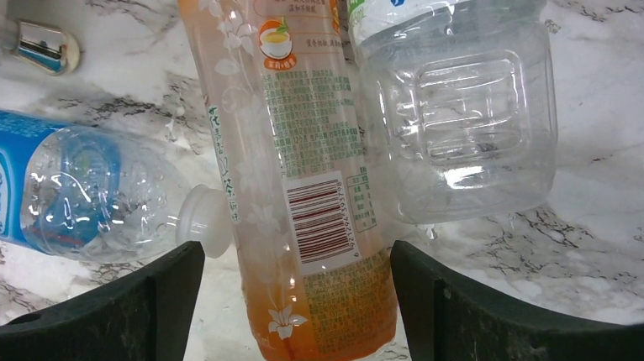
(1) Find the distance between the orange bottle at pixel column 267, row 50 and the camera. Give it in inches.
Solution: 4.7 inches
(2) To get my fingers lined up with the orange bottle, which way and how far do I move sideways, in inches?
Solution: left by 0.3 inches
